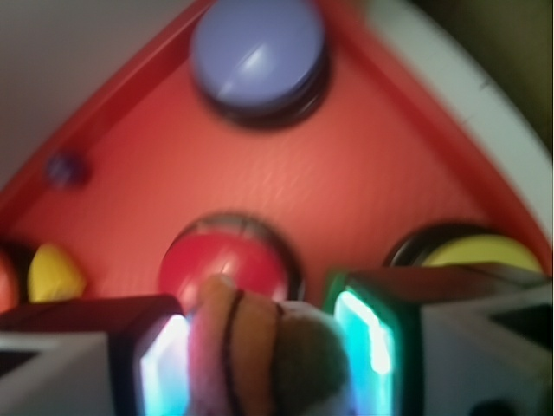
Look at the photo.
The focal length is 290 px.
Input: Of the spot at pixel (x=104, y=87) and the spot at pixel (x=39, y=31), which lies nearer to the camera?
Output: The spot at pixel (x=39, y=31) is closest.
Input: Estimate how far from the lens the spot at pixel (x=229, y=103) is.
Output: Estimated at 154 mm.
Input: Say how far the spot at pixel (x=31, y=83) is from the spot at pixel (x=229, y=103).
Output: They're about 127 mm apart.
